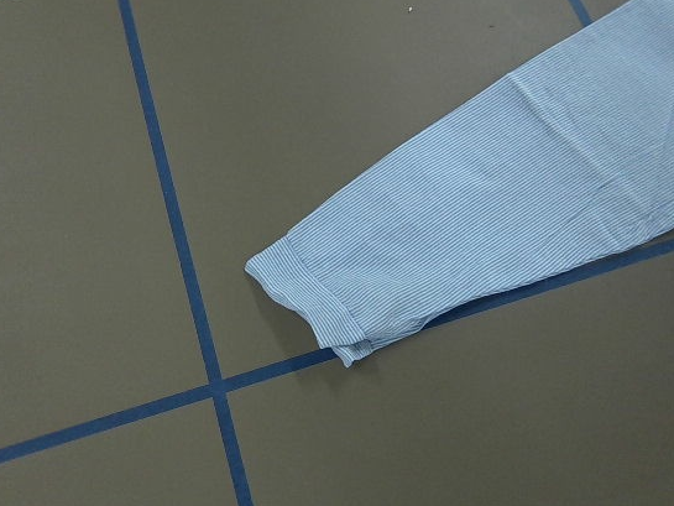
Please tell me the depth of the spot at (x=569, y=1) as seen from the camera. About 21.0 inches
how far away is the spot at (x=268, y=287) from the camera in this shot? About 17.2 inches
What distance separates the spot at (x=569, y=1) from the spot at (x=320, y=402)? About 16.8 inches
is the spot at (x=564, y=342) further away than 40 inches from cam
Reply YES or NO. NO
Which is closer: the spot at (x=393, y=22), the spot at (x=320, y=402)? The spot at (x=320, y=402)
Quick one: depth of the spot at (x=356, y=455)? About 16.3 inches
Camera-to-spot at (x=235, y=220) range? About 18.4 inches
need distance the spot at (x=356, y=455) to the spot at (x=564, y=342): About 7.1 inches
